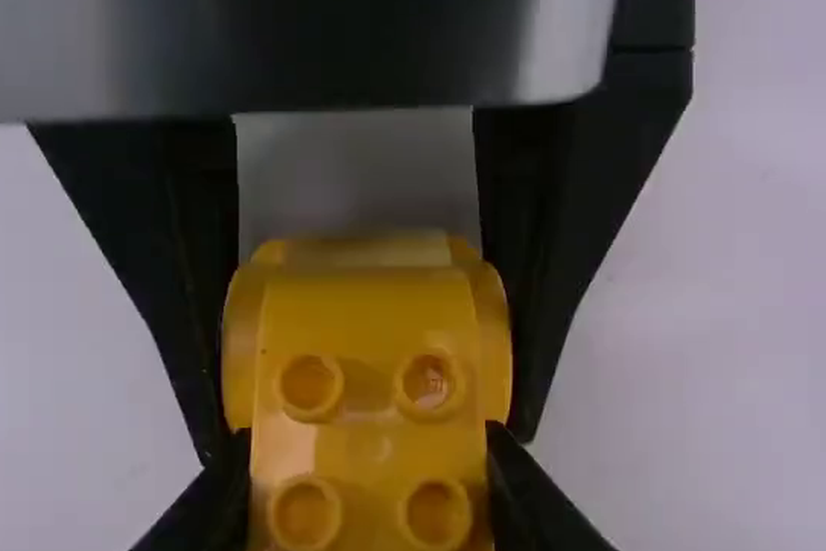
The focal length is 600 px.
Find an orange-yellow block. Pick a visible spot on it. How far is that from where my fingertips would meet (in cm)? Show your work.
Where the fingertips would meet: at (375, 458), depth ≈ 9.5 cm
Orange-yellow block: at (367, 361), depth ≈ 8.2 cm
Ahead = object depth - fingertip depth = 8.2 - 9.5 = -1.3 cm
Right of the fingertips ≈ -0.1 cm
Down from the fingertips ≈ -1.8 cm
Straight-line distance = √(ahead² + right² + down²) = √((-1.3)² + (-0.1)² + (-1.8)²) = 2.2 cm
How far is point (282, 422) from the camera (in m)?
0.080
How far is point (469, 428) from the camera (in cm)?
8.0
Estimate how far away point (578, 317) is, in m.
0.145
